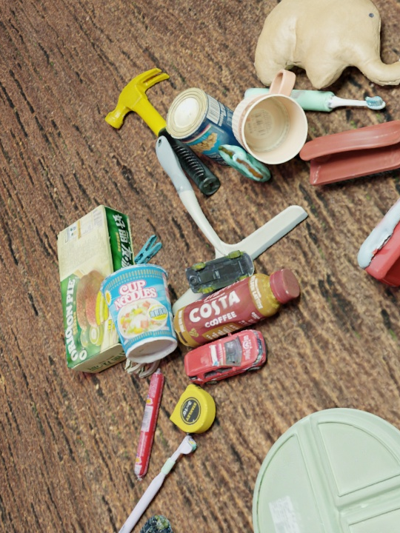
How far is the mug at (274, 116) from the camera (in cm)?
87.5
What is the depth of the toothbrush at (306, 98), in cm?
90.4
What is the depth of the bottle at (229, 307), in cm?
87.7
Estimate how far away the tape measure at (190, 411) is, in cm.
89.3
